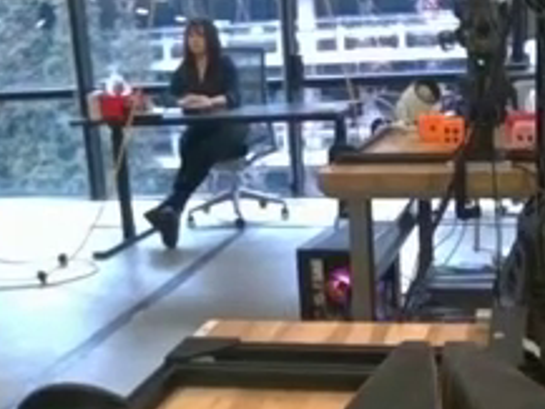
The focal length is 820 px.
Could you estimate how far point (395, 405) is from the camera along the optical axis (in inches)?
3.23

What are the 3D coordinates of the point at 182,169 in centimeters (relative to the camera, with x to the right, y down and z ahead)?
(-50.0, -19.6, 475.3)

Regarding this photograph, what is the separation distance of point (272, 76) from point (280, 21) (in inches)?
13.10

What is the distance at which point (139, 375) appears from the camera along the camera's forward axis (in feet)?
10.024

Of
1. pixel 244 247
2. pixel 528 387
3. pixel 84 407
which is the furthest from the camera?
pixel 244 247

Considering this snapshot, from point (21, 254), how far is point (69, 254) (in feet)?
0.950

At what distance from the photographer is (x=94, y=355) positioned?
332.3 centimetres

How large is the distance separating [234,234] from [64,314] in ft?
4.816

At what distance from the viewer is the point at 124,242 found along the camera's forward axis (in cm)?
491.4

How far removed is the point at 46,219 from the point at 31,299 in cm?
127.8

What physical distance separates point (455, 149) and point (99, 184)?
11.897ft

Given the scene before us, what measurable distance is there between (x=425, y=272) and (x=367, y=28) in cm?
225.2

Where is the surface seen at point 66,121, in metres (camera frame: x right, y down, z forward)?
(-1.307, -0.529, 5.462)

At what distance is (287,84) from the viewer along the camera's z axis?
5.023m

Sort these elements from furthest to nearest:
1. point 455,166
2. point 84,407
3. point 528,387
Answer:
1. point 455,166
2. point 84,407
3. point 528,387

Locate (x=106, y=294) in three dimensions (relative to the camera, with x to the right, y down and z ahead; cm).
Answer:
(-80.8, 45.3, 414.6)

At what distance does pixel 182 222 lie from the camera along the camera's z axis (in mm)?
5207

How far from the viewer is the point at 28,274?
447.6cm

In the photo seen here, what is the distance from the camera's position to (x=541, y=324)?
2.325ft

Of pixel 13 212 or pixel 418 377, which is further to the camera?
pixel 13 212

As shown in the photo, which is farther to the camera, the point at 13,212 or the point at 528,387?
the point at 13,212

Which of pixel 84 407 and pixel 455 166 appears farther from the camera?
pixel 455 166

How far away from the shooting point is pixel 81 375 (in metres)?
3.123
